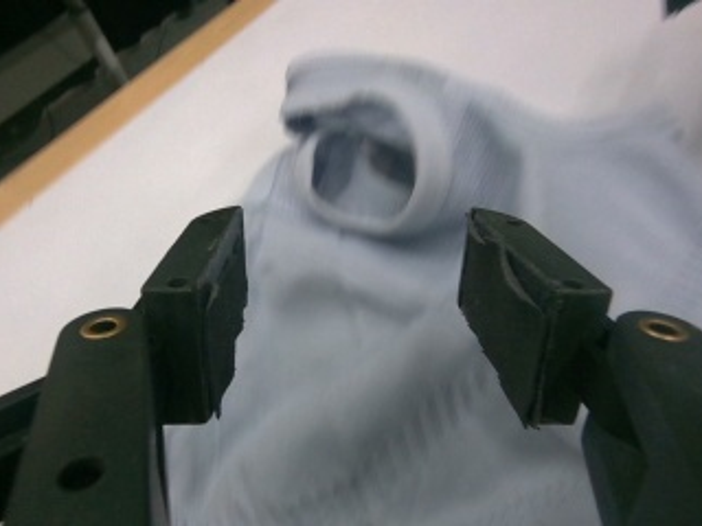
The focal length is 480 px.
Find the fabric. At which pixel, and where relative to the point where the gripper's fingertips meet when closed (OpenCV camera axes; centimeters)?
(371, 384), offset (0.5, 4.6, 7.7)

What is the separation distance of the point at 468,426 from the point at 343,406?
0.05 metres

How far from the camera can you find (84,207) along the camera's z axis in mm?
327

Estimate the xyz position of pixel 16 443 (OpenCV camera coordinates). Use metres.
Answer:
(-0.048, 0.026, 0.065)

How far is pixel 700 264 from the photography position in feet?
0.68

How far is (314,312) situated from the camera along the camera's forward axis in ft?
0.72

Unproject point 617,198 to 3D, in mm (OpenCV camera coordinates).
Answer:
(123, -30, 227)

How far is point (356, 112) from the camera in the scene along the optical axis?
0.790 ft

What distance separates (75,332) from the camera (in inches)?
2.79

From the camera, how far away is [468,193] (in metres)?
0.23

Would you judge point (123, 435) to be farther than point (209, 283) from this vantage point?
No

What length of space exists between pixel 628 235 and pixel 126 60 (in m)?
2.33

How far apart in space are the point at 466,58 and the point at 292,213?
0.20 m

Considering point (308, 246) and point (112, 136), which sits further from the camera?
point (112, 136)

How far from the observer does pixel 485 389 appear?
0.599ft

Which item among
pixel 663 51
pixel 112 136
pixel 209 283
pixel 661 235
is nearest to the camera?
pixel 209 283

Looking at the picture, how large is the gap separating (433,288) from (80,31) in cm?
180.2

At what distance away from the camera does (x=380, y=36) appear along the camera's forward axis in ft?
1.33
